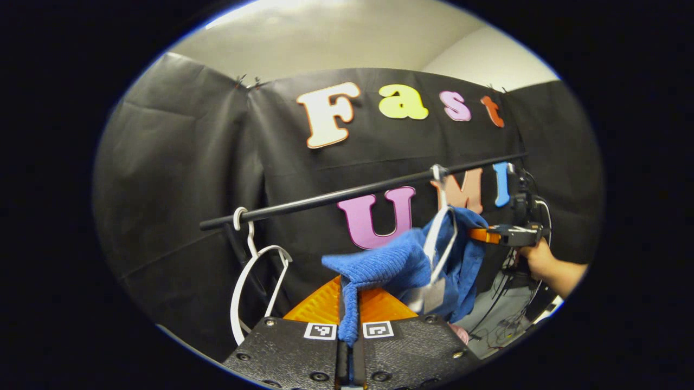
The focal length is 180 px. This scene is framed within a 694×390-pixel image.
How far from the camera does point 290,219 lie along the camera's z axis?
0.642 metres

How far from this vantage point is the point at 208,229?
0.209 metres

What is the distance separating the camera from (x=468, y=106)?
63.9cm

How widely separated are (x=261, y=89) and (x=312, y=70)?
274 millimetres

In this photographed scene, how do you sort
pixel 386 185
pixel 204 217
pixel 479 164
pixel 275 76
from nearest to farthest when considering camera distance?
pixel 386 185 → pixel 479 164 → pixel 204 217 → pixel 275 76

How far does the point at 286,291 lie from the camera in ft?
2.063

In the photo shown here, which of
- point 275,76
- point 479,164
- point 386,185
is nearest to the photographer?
point 386,185

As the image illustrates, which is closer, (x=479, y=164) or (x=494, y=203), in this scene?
(x=479, y=164)

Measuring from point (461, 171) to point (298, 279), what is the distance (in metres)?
0.713

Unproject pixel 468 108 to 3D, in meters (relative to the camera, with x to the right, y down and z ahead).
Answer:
(0.657, -0.556, 0.640)

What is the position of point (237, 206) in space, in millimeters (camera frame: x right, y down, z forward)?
(-360, 29, 491)

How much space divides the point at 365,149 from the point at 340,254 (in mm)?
482

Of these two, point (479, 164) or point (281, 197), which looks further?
point (281, 197)

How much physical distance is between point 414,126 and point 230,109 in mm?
774

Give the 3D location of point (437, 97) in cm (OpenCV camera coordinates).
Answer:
(45.4, -57.1, 63.7)

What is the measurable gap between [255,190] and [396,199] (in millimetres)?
540

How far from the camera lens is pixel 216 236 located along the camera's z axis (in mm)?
361

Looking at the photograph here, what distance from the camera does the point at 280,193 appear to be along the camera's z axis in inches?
25.24

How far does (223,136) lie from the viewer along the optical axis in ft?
1.503

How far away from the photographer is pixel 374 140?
0.645 m

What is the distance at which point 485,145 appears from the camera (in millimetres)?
653

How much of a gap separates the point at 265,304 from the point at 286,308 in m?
0.465

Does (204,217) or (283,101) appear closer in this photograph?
(204,217)
